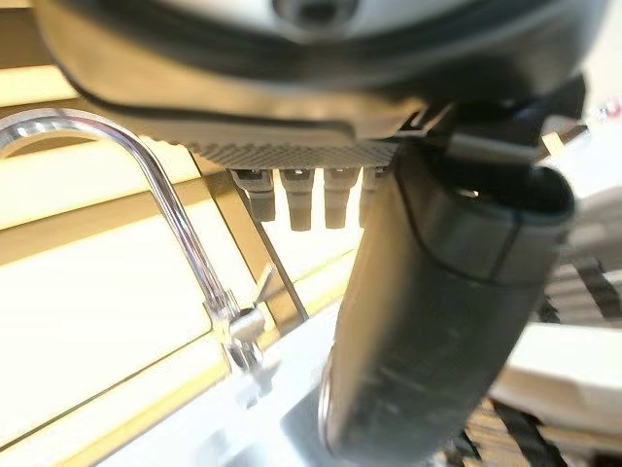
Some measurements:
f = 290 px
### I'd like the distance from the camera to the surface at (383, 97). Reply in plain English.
4.7 cm, roughly.

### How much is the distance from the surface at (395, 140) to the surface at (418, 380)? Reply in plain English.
Somewhere around 5.4 cm.

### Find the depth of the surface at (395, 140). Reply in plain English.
It's 6.0 cm away.

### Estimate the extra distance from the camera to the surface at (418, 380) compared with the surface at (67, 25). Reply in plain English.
My estimate is 2.9 cm.

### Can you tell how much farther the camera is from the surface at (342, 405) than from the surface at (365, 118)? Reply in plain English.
About 3.2 cm further away.

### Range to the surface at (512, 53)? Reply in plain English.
Close to 4.1 cm.

